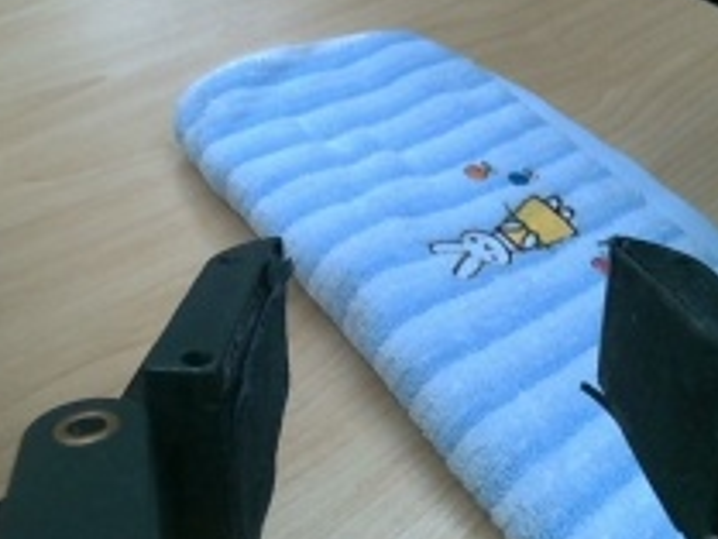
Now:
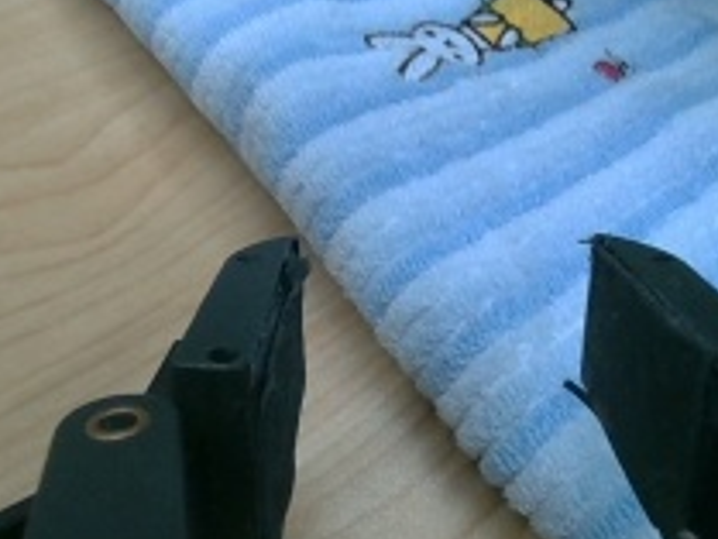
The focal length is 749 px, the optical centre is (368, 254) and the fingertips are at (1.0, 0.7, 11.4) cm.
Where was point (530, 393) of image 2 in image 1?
[554, 505]
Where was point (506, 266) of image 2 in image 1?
[534, 416]
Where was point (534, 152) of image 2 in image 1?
[551, 331]
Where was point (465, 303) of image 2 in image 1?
[508, 443]
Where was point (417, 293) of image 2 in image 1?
[476, 436]
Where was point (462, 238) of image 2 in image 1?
[503, 397]
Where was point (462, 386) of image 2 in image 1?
[508, 500]
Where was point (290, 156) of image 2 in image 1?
[384, 338]
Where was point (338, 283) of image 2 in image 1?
[419, 427]
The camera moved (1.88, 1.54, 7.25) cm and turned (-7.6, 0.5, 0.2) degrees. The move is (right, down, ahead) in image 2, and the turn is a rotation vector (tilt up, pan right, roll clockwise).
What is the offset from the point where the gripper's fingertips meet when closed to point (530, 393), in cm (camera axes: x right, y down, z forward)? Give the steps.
In image 1: (554, 505)
Lens distortion: small, but there's too little parallax to triangulate reliably
Depth by eye ≈ 13.2 cm
Right of the camera = (x − centre x) × depth / focal length = (530 − 368) × 13.2 / 749 = 2.9 cm
Down from the camera = (y − centre y) × depth / focal length = (393 − 254) × 13.2 / 749 = 2.4 cm
Offset = (right, down, depth) − fingertips = (2.9, 2.4, 13.2) − (1.0, 0.7, 11.4) = (1.9, 1.7, 1.8) cm
Between the fingers? no
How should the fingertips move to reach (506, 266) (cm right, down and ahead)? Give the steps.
In image 1: (534, 416)
Lens distortion: small
Corrected for the turn = (534, 416) rotated by (7.6, -0.5, -0.2) degrees = (524, 314)
Shift in y = 314 − 266 = 48 px
Pixels from centre = 314 − 254 = 60 px
Depth = (focal length × move down − pixels from centre × move ahead) / shift = (749 × 1.54 − 60 × 7.25) / 48 = (1153.46 − 435) / 48 = 718.46 / 48 = 15.0 cm
Right of the camera = (x − centre x) × depth / focal length = (506 − 368) × 15.0 / 749 = 2.8 cm
Down from the camera = (y − centre y) × depth / focal length = (266 − 254) × 15.0 / 749 = 0.2 cm
Offset = (right, down, depth) − fingertips = (2.8, 0.2, 15.0) − (1.0, 0.7, 11.4) = (1.8, -0.5, 3.6) cm
Between the fingers? no
